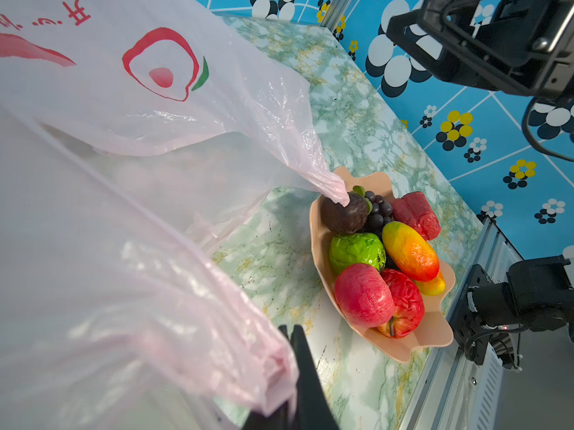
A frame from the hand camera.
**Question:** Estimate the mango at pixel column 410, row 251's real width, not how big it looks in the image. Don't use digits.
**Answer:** four centimetres

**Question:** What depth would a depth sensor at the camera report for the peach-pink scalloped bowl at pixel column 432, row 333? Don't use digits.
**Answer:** thirty-two centimetres

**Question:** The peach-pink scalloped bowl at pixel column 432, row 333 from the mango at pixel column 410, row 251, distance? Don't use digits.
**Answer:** eleven centimetres

